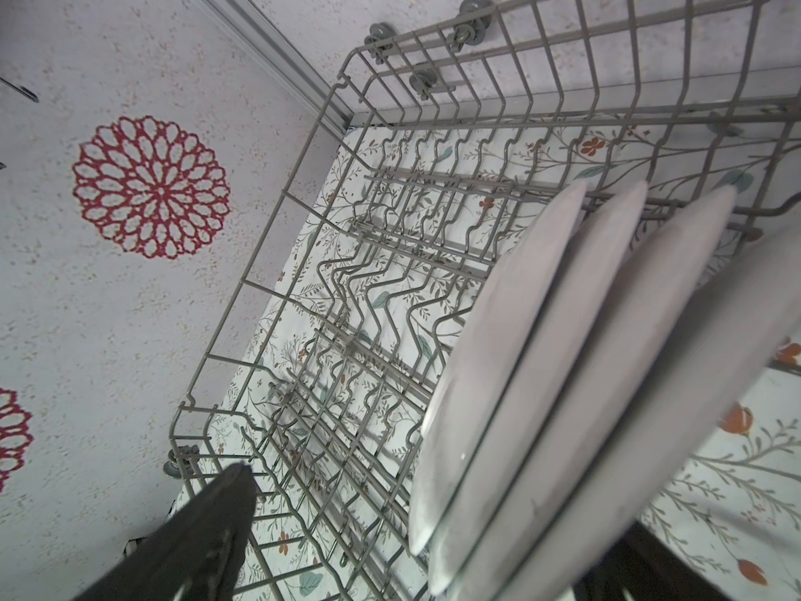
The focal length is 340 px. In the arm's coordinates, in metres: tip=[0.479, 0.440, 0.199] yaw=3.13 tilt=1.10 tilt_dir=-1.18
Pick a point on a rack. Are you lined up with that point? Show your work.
Rack: at (472, 134)
Spot straight below the gripper: (563, 484)
Gap right in the image ≈ -0.020 m
Gap up in the image ≈ 0.306 m
Image right, in the arm's axes = (cos(yaw), sin(yaw)) = (cos(3.13), sin(3.13)) = (-1.000, 0.012)
Image up, in the arm's axes = (-sin(yaw), cos(yaw)) = (-0.012, -1.000)
Move = gap right × image right + gap up × image up = -0.020 × (-1.000, 0.012) + 0.306 × (-0.012, -1.000) = (0.016, -0.306) m
Target = tip + move = (0.479, 0.440) + (0.016, -0.306) = (0.495, 0.134) m
Distance to move = √(0.016² + (-0.306)²) = 0.306 m
Lined up (within 0.02 m)? 0.306 ≥ 0.02, so no
